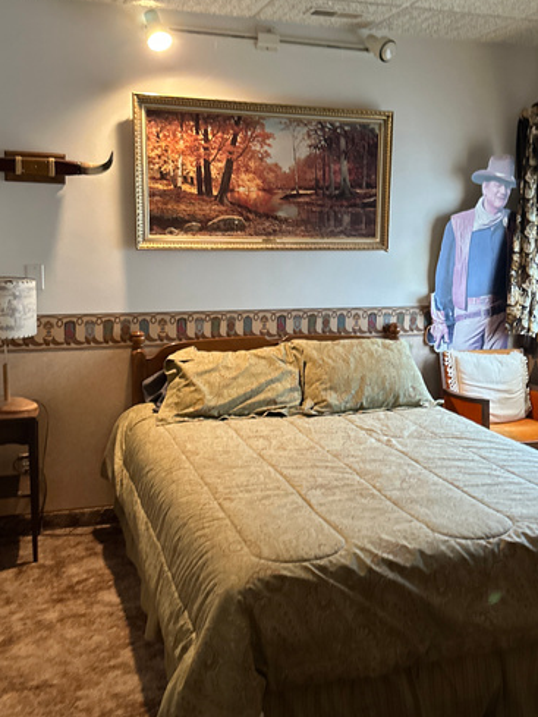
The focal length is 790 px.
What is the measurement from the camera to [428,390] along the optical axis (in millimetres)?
4405

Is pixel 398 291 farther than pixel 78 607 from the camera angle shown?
Yes

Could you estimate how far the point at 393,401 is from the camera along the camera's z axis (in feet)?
12.6

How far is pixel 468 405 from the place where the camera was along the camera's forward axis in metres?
4.07

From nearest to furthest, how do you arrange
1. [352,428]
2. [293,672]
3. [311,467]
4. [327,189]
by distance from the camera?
[293,672], [311,467], [352,428], [327,189]

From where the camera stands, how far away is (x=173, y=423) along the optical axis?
3.55 metres

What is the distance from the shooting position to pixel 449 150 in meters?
4.33

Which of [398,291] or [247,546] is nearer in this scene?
[247,546]

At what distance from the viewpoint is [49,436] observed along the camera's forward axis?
3.93 metres

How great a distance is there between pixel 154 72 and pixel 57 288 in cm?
114

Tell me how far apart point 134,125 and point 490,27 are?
74.0 inches

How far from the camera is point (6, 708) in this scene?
2.57m

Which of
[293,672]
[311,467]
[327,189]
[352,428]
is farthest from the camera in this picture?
[327,189]

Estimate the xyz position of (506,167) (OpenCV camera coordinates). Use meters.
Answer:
(1.30, -1.04, 4.21)

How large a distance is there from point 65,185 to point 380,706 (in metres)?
2.70

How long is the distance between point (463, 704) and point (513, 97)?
337 cm

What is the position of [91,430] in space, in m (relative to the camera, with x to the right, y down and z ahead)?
(-0.86, 0.34, 3.98)

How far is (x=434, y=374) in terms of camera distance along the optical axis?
14.7 ft

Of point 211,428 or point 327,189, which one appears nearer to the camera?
point 211,428

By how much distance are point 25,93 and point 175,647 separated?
102 inches

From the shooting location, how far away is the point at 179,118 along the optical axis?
386cm

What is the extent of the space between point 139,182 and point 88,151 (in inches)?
10.9

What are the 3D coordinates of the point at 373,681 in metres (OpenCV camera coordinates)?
(0.28, 0.86, 2.18)
